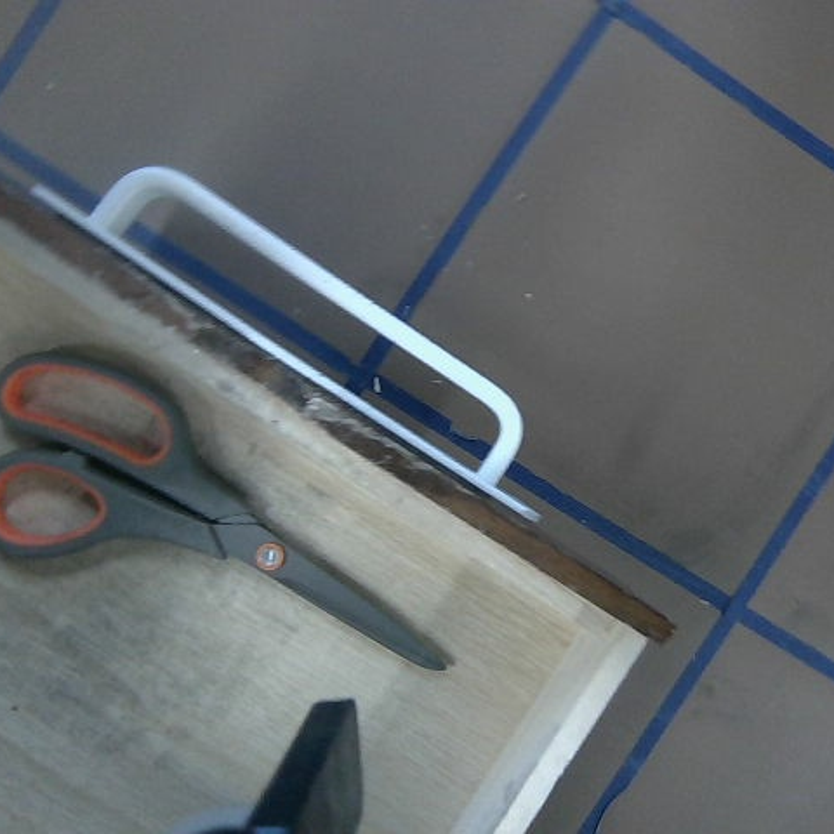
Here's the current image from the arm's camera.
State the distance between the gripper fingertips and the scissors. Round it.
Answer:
~0.23 metres
